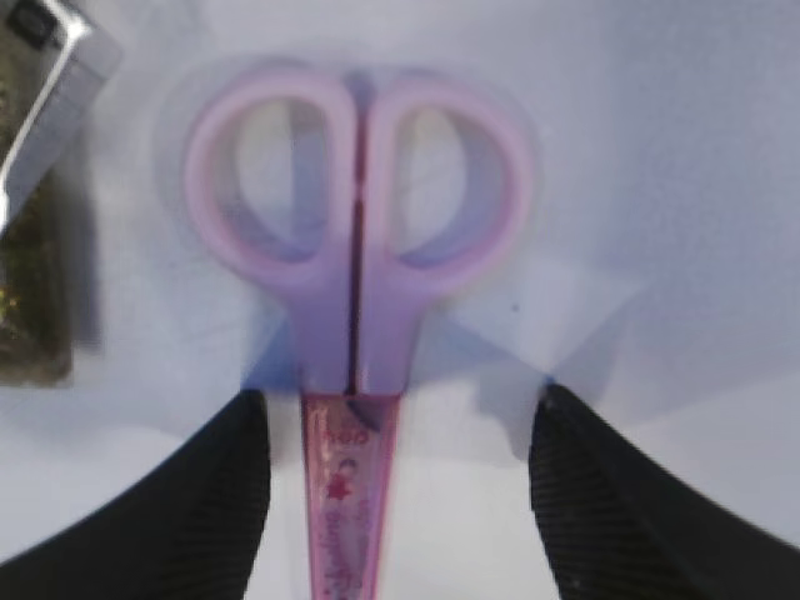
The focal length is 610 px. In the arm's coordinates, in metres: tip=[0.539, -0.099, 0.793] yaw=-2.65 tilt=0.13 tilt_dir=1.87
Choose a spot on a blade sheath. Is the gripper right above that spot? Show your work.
Blade sheath: at (354, 488)
Where the gripper would land: (396, 405)
Offset right in the picture: about -0.009 m
Offset up in the picture: about -0.012 m
Picture right, in the arm's axes = (cos(yaw), sin(yaw)) = (cos(-2.65), sin(-2.65)) = (-0.882, -0.472)
Picture up, in the arm's axes = (-sin(yaw), cos(yaw)) = (0.472, -0.882)
Move = offset right * picture right + offset up * picture up = -0.009 * (-0.882, -0.472) + (-0.012) * (0.472, -0.882) = (0.002, 0.015) m
New position = tip + move = (0.539, -0.099) + (0.002, 0.015) = (0.541, -0.084) m
Distance to move = sqrt(0.002^2 + 0.015^2) = 0.015 m
Lined up (within 0.02 m)? 0.015 < 0.02, so yes
